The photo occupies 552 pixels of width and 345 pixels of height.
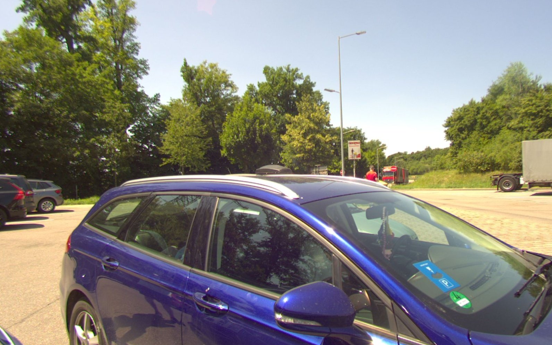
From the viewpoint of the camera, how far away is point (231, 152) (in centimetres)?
3462

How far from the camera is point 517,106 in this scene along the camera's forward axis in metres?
42.7

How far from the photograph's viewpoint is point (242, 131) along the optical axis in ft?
113

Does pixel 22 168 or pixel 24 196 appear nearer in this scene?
pixel 24 196

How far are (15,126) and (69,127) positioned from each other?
4053 millimetres

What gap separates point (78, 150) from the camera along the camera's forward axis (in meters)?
27.6

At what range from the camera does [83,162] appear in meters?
27.4

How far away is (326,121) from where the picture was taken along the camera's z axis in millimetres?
24009

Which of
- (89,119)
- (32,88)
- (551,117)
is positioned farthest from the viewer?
(551,117)

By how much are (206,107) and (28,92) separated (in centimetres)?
2078

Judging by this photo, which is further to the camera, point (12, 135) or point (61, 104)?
point (61, 104)

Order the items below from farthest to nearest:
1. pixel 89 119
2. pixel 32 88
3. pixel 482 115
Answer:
pixel 482 115
pixel 89 119
pixel 32 88

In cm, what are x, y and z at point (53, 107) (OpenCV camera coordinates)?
(-1615, -459, 2597)

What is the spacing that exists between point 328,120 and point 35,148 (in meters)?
20.2

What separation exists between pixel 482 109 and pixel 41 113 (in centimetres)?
4946

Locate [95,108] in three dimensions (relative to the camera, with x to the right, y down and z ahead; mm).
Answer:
(-14411, -4988, 28366)

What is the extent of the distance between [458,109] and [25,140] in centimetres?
5051

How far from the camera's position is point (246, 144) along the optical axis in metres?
34.5

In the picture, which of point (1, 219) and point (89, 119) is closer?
point (1, 219)

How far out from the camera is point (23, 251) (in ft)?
24.9

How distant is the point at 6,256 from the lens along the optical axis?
7088mm

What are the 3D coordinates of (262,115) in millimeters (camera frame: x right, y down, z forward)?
(-1422, -5751, 36519)

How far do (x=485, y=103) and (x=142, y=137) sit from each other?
45.1 m
